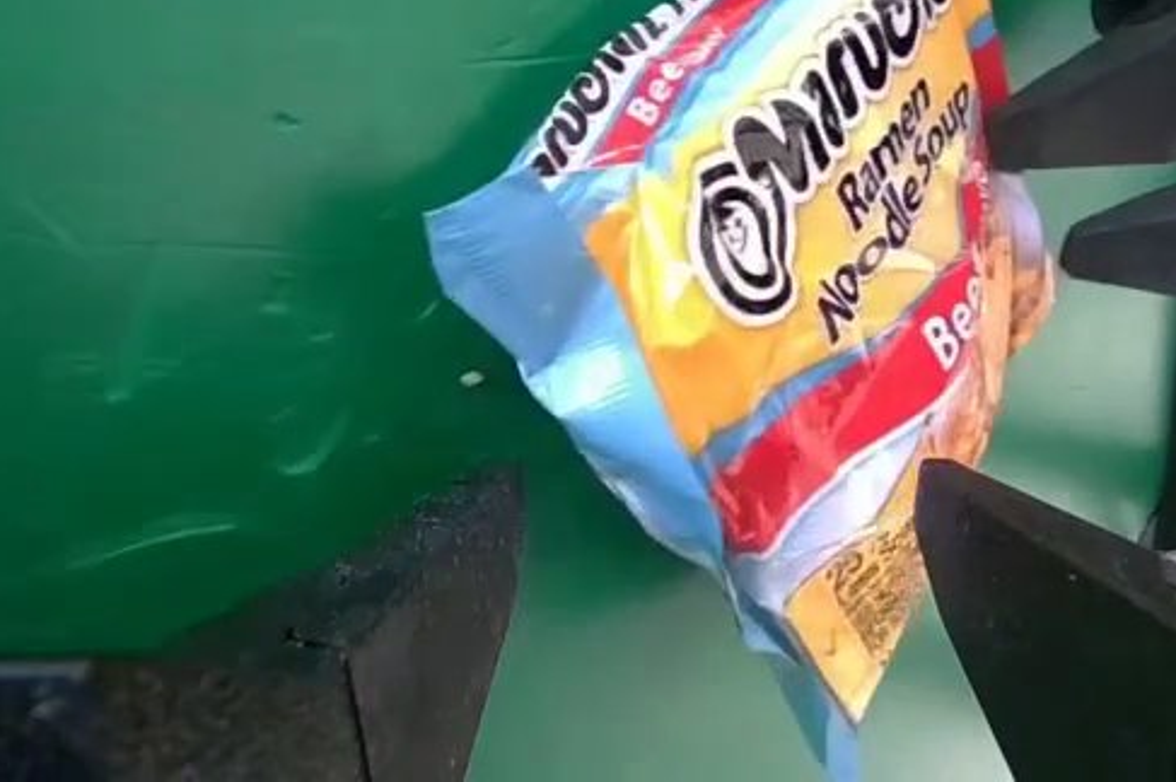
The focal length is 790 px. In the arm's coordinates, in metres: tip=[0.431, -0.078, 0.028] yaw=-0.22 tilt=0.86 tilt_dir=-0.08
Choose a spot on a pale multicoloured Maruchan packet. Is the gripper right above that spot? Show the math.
Pale multicoloured Maruchan packet: pixel (744, 259)
Spot straight below the gripper: (724, 491)
Gap right in the image ≈ 0.001 m
Gap up in the image ≈ 0.032 m
Image right, in the arm's axes = (cos(yaw), sin(yaw)) = (cos(-0.22), sin(-0.22)) = (0.976, -0.218)
Image up, in the arm's axes = (-sin(yaw), cos(yaw)) = (0.218, 0.976)
Move = gap right · image right + gap up · image up = 0.001 · (0.976, -0.218) + 0.032 · (0.218, 0.976) = (0.008, 0.031) m
New position = tip + move = (0.431, -0.078) + (0.008, 0.031) = (0.439, -0.047) m
Distance to move = √(0.008² + 0.031²) = 0.032 m
Lined up (within 0.02 m)? 0.032 ≥ 0.02, so no
